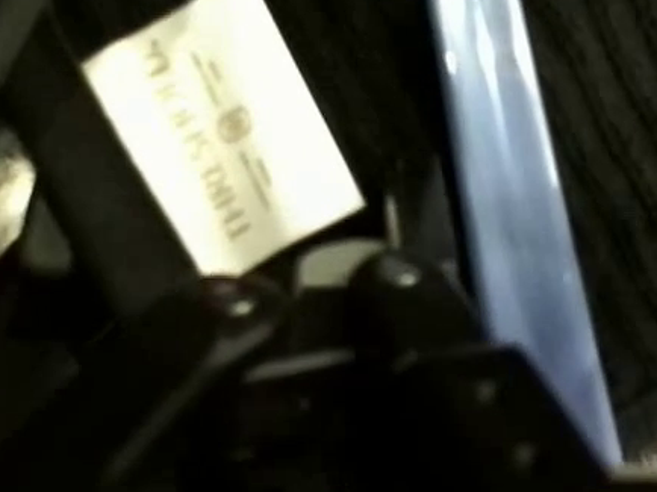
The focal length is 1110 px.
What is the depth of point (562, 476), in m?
0.086
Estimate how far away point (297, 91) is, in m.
0.168
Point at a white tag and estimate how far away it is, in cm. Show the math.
Pixel: (197, 82)
Edge pixels: (164, 17), (288, 246)
Apparent span = sqrt((288 - 164)^2 + (246 - 17)^2) = 260 px
Real span: about 4.0 cm
Depth = focal length * real span / apparent span = 1110 * 4.0 / 260 = 17.1 cm
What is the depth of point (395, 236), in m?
0.148
